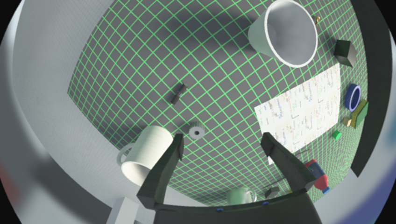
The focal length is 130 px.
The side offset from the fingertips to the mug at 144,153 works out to 12.3 cm left.
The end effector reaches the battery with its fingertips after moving 7.0 cm left, 3.2 cm up and 9.0 cm forward.
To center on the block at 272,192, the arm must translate right.
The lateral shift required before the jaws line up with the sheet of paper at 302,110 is 22.0 cm right.
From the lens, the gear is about 24.8 cm away.
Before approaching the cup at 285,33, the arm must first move 11.0 cm right and 15.3 cm up.
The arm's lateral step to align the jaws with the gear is 3.8 cm left.
